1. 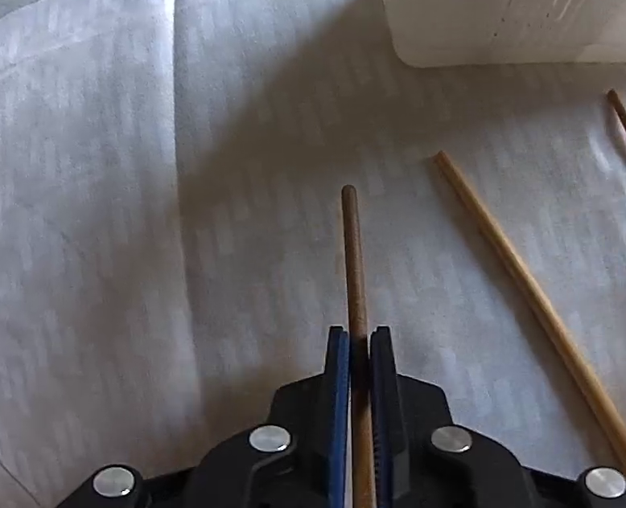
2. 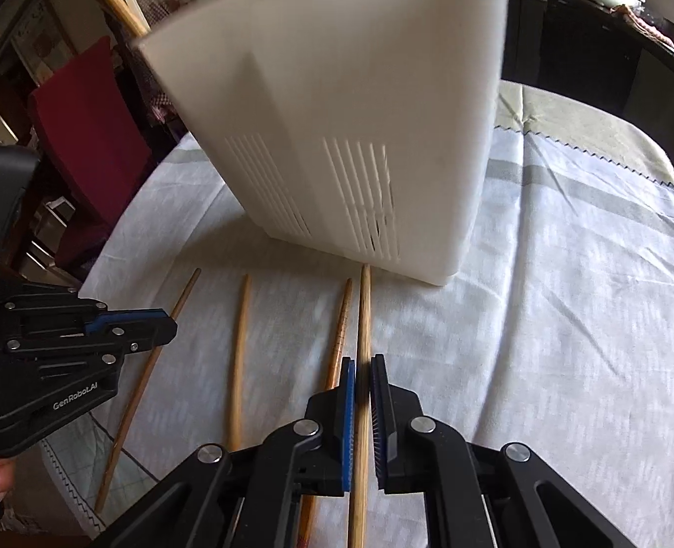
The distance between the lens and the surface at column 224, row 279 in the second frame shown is 21.0 cm.
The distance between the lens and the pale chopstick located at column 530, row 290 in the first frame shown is 14.1 cm.
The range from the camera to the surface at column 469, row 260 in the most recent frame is 17.2 cm.
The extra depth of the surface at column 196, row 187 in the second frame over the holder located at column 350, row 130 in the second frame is 18.6 cm.
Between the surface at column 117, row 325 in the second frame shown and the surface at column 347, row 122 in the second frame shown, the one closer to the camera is the surface at column 347, row 122 in the second frame shown.
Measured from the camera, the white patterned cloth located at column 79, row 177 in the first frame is 16.4 cm away.
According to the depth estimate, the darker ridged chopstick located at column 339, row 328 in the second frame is 16.9 cm from the camera.
